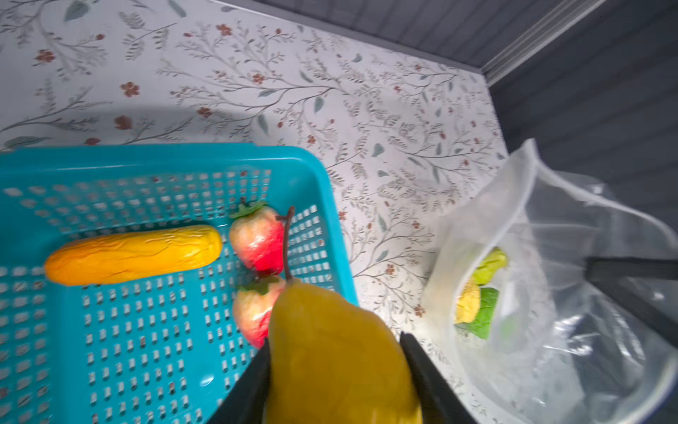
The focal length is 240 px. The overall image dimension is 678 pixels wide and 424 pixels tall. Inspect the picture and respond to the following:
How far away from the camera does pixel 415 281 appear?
37.4 cm

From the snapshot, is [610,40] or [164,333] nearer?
[164,333]

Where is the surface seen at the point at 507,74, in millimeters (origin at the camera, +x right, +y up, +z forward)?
(447, 342, 629)

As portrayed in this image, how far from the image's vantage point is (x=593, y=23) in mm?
482

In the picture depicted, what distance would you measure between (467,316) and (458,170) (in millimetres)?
268

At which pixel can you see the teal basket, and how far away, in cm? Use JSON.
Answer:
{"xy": [322, 175], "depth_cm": 22.6}

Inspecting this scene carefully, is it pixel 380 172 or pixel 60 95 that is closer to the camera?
pixel 60 95

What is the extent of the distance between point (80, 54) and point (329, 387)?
388mm

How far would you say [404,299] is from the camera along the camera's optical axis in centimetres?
35.8

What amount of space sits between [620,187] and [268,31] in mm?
697

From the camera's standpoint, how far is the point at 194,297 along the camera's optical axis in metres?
0.246

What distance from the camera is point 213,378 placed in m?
0.238

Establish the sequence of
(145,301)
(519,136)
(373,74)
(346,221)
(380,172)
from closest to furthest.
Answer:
(145,301) < (346,221) < (380,172) < (373,74) < (519,136)

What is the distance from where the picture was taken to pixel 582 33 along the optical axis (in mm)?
497

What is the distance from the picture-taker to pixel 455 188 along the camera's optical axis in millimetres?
463

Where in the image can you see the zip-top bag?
(549, 257)

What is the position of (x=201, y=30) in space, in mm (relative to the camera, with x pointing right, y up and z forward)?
(-183, 226, 316)

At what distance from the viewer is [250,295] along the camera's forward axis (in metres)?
0.228

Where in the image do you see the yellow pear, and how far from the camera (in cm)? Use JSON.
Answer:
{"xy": [331, 331], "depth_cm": 7.7}

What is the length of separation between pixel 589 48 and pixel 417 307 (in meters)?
0.611
